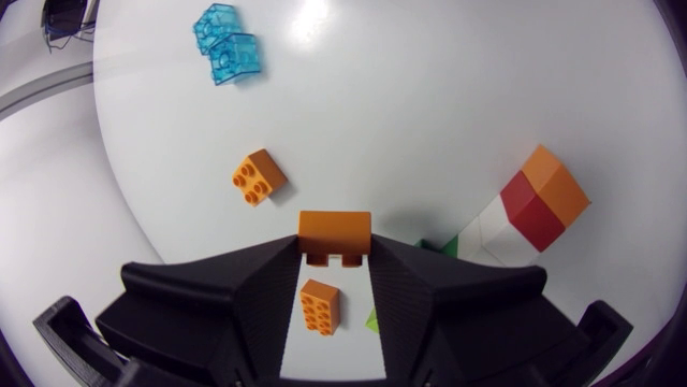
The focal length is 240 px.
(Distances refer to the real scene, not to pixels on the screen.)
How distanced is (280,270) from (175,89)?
0.241 metres

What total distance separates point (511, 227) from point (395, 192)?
0.074m

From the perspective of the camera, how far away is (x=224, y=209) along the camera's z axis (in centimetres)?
24.2

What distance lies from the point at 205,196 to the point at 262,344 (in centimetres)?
23.6

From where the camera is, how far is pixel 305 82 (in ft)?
0.483

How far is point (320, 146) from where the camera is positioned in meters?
0.160

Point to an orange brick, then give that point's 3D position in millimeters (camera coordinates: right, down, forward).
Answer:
(334, 232), at (1, 25, 106)

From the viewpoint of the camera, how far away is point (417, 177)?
0.453ft

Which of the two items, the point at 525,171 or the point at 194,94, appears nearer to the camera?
the point at 525,171

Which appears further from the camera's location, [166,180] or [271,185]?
[166,180]

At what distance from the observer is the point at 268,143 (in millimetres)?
179

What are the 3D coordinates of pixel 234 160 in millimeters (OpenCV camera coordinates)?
(-87, -13, 205)

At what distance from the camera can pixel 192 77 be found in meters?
0.194

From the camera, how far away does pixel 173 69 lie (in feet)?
0.673

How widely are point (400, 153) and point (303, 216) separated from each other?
2.67 inches

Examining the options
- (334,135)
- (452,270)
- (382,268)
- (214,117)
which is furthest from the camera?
(214,117)

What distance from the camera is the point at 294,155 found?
172mm

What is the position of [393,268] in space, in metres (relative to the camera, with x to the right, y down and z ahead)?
(0.018, 0.028, 0.068)
